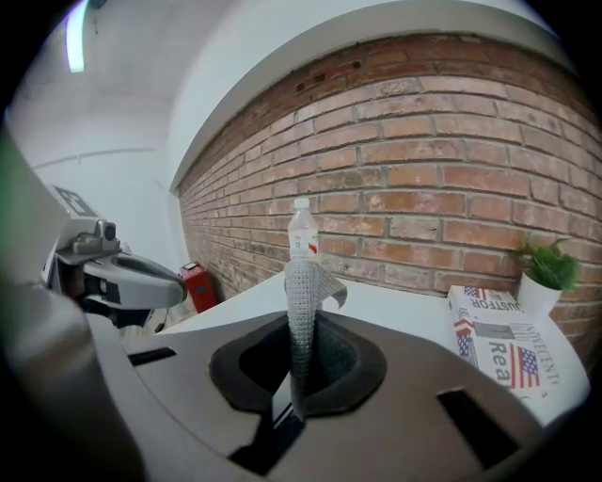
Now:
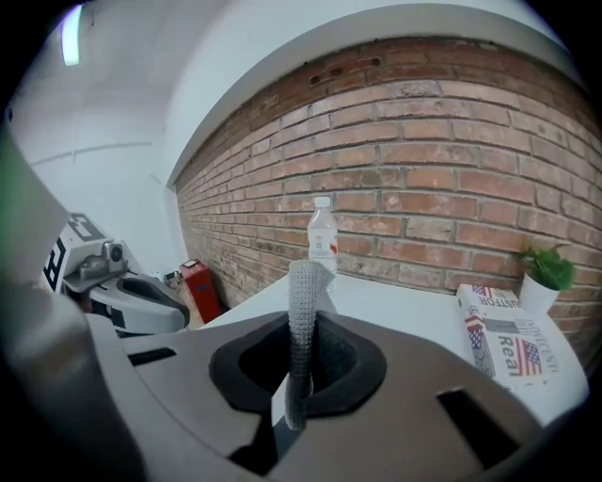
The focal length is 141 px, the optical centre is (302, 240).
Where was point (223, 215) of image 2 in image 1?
[220, 218]
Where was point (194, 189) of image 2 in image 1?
[194, 194]
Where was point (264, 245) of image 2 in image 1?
[257, 247]
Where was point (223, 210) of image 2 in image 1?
[220, 214]
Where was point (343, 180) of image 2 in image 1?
[327, 182]
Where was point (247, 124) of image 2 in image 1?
[241, 132]
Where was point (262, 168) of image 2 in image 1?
[255, 174]
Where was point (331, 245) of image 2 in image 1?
[310, 245]
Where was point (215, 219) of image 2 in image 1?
[214, 223]
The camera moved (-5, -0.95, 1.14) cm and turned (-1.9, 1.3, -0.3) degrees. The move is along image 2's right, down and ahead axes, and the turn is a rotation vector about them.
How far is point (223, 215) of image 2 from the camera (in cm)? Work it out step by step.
Same point in image 1: (220, 218)
Lens distortion: too large to triangulate
Depth ≈ 80.0 cm
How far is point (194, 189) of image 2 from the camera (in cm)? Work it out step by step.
Same point in image 1: (194, 194)
Lens distortion: too large to triangulate
Depth ≈ 108.1 cm
